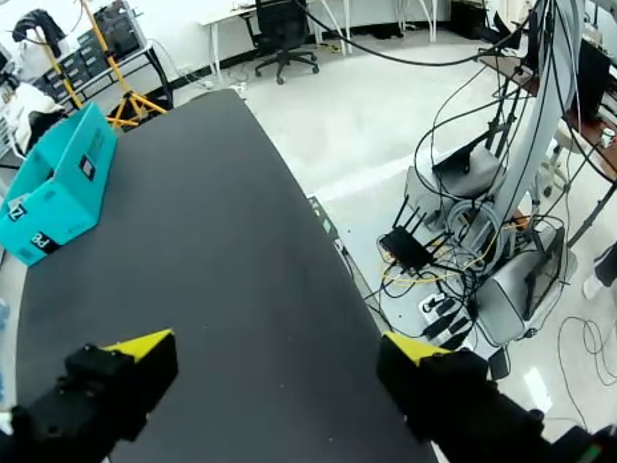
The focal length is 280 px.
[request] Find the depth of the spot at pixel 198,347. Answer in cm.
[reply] 31.7 cm.
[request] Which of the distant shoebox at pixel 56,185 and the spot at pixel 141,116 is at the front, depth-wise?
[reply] The distant shoebox at pixel 56,185.
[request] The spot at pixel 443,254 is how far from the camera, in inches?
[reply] 40.2 in.
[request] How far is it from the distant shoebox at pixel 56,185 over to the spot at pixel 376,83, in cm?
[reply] 246.8 cm.
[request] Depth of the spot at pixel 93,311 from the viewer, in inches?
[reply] 14.1 in.
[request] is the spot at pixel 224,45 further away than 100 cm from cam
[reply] Yes.
